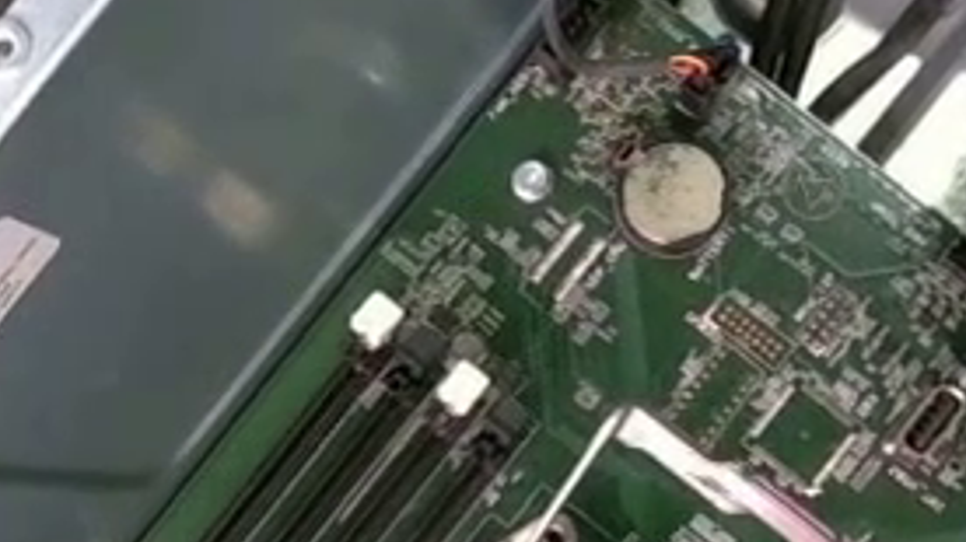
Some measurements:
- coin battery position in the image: [670, 194]
